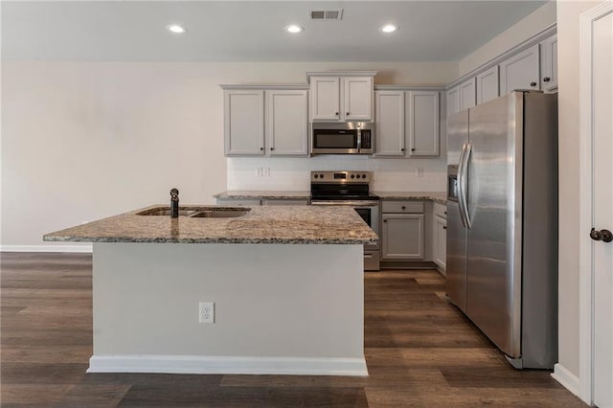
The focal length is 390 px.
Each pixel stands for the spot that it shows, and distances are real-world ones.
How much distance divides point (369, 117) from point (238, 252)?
9.82 feet

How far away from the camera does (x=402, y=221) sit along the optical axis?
454 cm

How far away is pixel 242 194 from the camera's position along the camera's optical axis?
15.0 ft

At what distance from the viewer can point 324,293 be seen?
2.25m

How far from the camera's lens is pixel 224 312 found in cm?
226

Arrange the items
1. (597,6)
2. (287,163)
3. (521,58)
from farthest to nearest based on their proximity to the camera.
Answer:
(287,163) → (521,58) → (597,6)

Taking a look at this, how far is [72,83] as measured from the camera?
5.21m

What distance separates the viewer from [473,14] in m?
3.56

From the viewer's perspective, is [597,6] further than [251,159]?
No

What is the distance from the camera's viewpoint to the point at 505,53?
135 inches

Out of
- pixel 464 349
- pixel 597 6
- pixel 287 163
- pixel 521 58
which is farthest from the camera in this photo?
pixel 287 163

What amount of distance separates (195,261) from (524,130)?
2.08m

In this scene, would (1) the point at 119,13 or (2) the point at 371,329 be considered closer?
(2) the point at 371,329

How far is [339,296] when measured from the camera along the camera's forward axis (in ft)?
7.34

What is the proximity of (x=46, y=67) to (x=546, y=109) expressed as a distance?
5.83m

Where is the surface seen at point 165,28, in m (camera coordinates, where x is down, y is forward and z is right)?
(-1.78, 3.94, -1.43)

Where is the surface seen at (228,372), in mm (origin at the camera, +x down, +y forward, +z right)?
(974, 2252, -453)

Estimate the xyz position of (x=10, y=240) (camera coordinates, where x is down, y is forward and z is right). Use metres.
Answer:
(0.51, 5.36, -4.09)

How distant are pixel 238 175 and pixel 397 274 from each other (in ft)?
7.85

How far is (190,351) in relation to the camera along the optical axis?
229 centimetres

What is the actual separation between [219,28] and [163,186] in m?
2.31

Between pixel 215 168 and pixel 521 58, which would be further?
pixel 215 168

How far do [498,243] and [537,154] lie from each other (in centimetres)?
59
